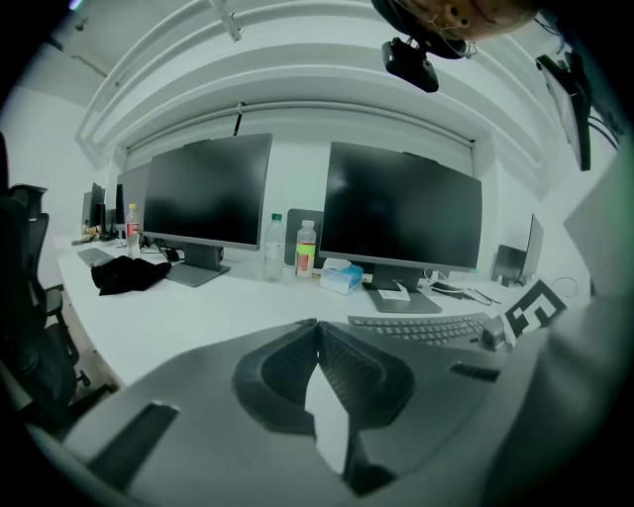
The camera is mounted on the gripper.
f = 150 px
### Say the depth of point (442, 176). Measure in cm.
33.9 centimetres

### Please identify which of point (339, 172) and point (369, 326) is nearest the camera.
Point (369, 326)

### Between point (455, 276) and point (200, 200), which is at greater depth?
Point (455, 276)

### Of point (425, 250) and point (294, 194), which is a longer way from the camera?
Point (294, 194)

